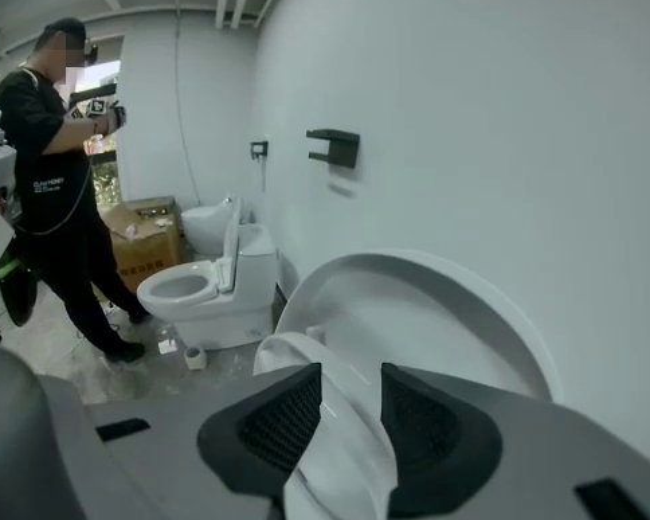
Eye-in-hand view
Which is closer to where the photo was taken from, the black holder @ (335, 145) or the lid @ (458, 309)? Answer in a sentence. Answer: Measured from the camera, the closer of the black holder @ (335, 145) and the lid @ (458, 309) is the lid.
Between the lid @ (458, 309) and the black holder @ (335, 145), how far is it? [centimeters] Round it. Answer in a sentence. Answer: Taking depth into account, the black holder @ (335, 145) and the lid @ (458, 309) are 60 cm apart.
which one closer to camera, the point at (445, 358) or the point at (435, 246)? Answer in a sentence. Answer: Of the point at (445, 358) and the point at (435, 246), the shallower in depth is the point at (445, 358).
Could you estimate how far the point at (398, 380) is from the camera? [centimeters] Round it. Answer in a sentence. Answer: Seen from the camera, the point at (398, 380) lies at a depth of 8 cm.
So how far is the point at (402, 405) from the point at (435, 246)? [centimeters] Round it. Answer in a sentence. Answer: A straight line from the point at (402, 405) to the point at (435, 246) would be 35 cm long.
